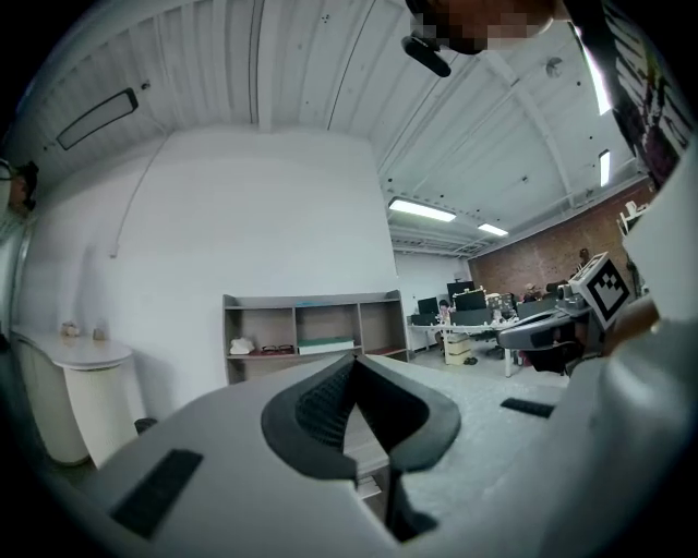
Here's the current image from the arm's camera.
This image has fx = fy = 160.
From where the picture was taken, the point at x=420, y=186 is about 2.20 meters away.
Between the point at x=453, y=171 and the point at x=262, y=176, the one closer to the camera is the point at x=262, y=176.
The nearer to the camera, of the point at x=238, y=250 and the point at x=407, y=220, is the point at x=238, y=250.
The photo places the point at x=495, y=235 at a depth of 3.86 meters.
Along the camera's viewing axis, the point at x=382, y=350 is 0.86 meters out.
